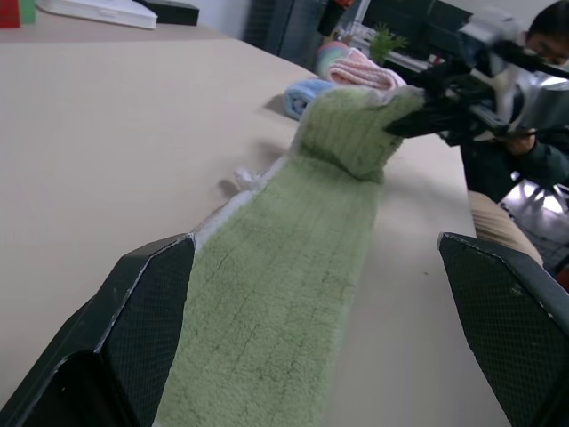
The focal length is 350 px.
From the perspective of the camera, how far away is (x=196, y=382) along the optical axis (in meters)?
0.142

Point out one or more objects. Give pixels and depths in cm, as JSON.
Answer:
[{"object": "person", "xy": [539, 162], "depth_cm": 88.0}]

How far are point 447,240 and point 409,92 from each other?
0.937 feet

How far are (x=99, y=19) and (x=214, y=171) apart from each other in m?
0.503

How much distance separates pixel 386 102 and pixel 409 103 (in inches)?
0.87

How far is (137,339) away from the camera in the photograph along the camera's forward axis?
0.215 ft

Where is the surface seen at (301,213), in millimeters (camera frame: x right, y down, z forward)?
(15, -1, 287)

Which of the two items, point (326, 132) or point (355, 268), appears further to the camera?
point (326, 132)

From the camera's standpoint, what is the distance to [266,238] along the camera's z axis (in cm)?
24.1

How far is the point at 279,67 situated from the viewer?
0.780 meters

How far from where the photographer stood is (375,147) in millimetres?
364

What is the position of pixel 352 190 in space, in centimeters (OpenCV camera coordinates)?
(7.1, -2.5, 36.1)

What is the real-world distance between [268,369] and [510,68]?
0.333 m

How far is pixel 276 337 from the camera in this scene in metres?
0.178

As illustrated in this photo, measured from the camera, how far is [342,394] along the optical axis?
0.169m

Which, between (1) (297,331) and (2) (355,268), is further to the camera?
(2) (355,268)

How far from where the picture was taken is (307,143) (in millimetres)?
385

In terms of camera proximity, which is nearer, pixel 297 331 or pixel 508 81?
pixel 297 331
